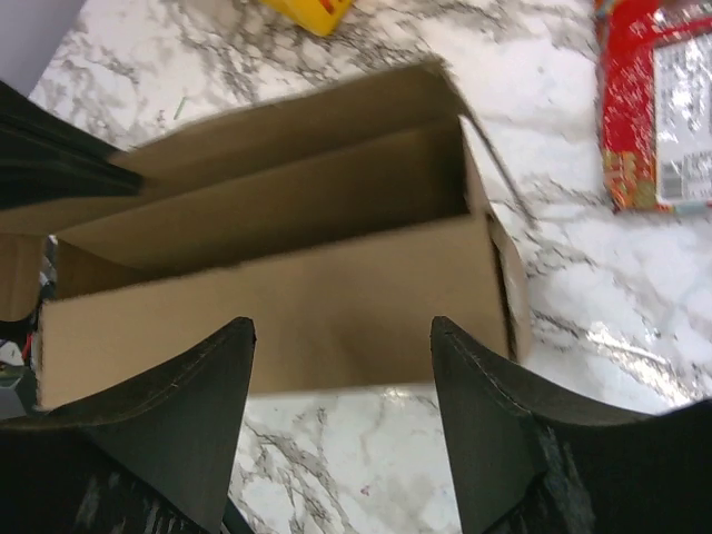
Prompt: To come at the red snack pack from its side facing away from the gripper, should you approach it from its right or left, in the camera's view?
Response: right

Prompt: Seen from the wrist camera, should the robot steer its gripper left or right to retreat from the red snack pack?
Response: left

